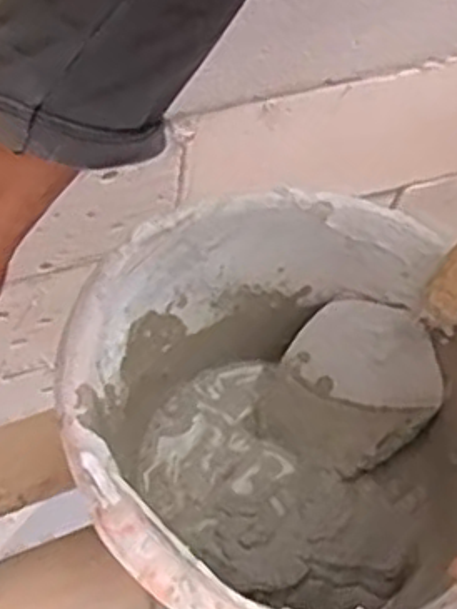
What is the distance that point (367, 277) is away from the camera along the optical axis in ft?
1.848

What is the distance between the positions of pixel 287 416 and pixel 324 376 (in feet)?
0.108

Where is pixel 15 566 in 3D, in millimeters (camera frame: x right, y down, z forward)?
(-131, 159, 588)

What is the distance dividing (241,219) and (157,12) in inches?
8.89

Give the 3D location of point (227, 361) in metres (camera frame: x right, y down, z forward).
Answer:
(-0.001, 0.036, 0.613)

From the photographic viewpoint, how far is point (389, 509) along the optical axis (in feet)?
1.887

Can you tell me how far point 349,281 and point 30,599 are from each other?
0.877 feet

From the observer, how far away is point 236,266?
570 mm

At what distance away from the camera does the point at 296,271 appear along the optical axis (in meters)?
0.574

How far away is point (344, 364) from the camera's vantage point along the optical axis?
57.9 cm

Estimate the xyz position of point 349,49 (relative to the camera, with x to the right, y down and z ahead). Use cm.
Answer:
(11.2, -23.5, 85.2)

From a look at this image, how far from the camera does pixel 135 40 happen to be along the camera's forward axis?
1.108 ft

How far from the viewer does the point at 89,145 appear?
1.181 ft

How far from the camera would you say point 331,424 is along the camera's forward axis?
582 millimetres

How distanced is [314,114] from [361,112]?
60 mm

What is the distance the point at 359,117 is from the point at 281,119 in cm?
10.3

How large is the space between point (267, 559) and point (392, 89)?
0.543 meters

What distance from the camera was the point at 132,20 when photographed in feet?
1.084
